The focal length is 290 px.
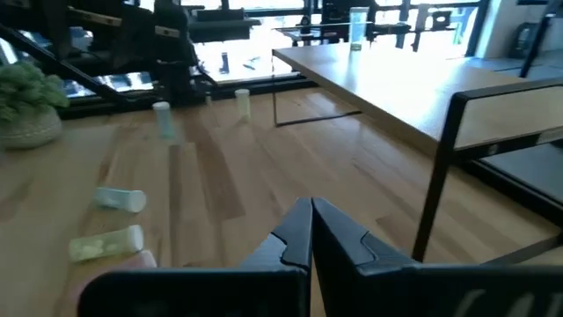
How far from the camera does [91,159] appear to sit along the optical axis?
466mm

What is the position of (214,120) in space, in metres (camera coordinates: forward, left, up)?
(0.607, 0.156, 0.082)

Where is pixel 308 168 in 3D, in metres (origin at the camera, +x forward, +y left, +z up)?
(0.435, -0.032, -0.015)

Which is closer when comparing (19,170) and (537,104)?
(537,104)

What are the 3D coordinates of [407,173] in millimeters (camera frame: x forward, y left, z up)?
(418, -176, -22)

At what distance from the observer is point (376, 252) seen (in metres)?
0.063

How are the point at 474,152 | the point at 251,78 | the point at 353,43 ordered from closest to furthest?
the point at 474,152
the point at 353,43
the point at 251,78

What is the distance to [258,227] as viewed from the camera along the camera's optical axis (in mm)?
328

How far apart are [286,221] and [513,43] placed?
5.037m

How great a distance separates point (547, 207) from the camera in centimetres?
33.1

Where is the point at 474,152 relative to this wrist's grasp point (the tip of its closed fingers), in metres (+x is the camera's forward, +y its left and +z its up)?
(0.069, -0.107, 0.022)

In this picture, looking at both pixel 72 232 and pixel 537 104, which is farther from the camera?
pixel 72 232

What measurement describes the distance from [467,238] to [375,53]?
0.981ft

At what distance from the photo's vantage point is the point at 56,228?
32.9cm

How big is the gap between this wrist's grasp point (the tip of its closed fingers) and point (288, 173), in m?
0.315

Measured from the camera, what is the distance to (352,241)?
6.9 cm

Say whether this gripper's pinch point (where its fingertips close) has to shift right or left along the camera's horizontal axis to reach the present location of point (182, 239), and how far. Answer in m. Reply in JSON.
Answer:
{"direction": "left", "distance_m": 0.126}

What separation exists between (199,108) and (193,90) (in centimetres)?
5.2

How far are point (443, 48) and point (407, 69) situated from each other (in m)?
4.245

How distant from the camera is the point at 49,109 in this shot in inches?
19.49

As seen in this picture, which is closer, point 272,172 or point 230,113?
point 272,172

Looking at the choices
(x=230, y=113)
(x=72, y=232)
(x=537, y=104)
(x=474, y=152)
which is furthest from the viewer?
(x=230, y=113)

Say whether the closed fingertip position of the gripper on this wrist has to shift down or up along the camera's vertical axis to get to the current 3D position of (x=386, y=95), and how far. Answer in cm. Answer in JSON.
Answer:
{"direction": "up", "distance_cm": 7.7}

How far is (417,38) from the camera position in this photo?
115.71 inches

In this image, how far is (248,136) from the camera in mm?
534

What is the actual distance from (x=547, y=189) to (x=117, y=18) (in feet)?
1.802

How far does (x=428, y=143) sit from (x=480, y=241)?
190 mm
